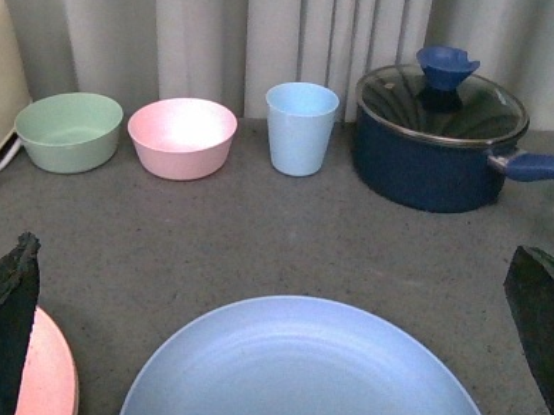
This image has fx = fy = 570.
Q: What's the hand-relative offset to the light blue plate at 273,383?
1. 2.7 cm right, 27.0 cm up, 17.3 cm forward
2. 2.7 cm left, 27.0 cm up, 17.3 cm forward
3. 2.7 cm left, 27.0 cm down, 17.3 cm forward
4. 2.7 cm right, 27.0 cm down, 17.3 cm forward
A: 4. 2.7 cm right, 27.0 cm down, 17.3 cm forward
